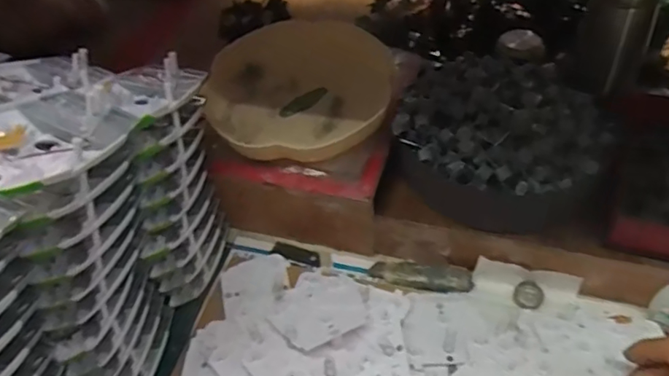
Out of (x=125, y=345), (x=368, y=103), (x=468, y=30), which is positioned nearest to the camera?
(x=125, y=345)

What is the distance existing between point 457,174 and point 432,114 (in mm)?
70

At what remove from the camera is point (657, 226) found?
0.441 meters

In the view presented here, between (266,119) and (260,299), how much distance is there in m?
0.188

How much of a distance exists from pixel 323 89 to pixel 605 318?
364mm

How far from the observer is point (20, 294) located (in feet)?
1.092

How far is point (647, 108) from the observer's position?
1.689 feet

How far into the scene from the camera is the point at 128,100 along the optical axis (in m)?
0.461

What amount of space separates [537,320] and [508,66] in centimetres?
26.9

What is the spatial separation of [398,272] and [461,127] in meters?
0.156

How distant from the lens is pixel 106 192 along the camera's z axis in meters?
0.378

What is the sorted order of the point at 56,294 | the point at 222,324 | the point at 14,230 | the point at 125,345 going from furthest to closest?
the point at 222,324 > the point at 125,345 > the point at 56,294 > the point at 14,230

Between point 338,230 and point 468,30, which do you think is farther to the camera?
point 468,30

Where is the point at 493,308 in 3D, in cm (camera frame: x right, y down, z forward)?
(14.8, 11.2, 48.7)

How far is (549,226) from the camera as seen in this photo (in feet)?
1.582

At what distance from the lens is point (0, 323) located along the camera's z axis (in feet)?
1.043

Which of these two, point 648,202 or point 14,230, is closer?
point 14,230

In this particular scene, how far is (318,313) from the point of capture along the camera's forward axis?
46.0cm

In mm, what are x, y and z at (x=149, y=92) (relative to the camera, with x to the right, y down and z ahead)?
(-159, -83, 469)

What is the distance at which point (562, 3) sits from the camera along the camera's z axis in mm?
664

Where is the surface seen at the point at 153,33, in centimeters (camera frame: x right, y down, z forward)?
(-24.3, -20.9, 73.2)

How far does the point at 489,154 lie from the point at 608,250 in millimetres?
137

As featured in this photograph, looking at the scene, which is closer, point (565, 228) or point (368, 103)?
point (565, 228)
